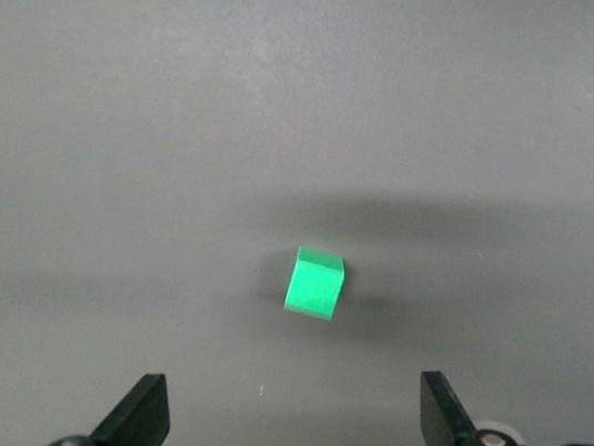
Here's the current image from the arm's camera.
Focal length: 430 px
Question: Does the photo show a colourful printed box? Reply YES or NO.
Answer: NO

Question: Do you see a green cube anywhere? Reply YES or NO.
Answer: YES

